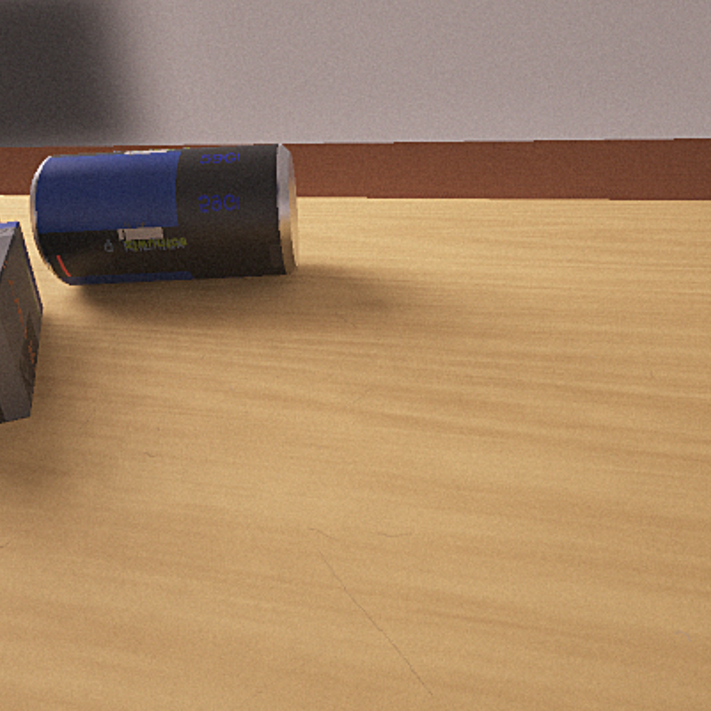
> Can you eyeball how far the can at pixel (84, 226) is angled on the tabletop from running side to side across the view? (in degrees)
2 deg
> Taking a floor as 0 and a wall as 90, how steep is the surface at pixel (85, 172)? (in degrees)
33 deg
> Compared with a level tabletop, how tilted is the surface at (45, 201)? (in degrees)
59 deg
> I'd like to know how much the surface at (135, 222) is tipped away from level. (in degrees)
80 deg
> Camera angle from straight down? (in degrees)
62 deg
